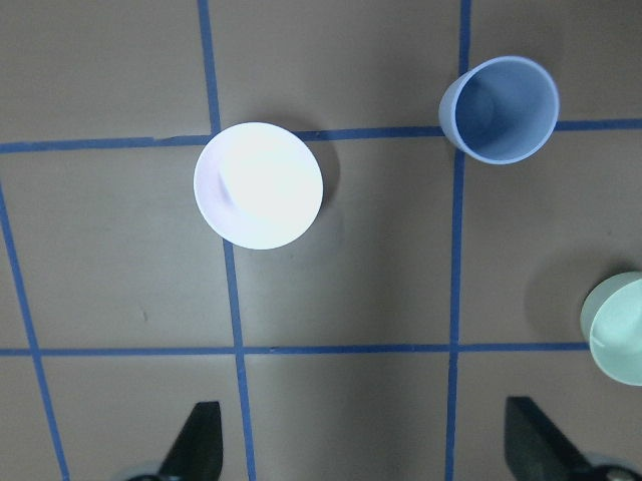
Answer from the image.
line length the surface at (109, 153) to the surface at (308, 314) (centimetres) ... 26.3
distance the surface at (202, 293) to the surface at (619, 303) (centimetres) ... 44.1
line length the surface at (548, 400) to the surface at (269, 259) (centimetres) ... 34.9
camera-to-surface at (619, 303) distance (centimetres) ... 48.4
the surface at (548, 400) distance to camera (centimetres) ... 52.1
